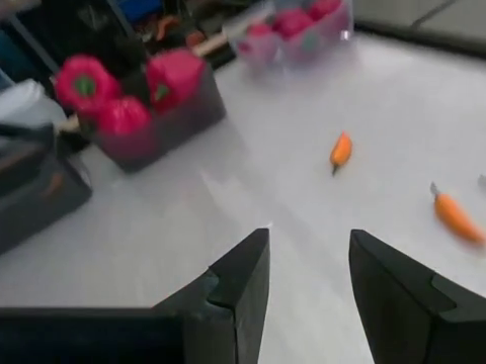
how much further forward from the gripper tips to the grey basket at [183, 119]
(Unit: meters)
Estimated 0.370 m.
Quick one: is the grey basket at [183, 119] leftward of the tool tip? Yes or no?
yes
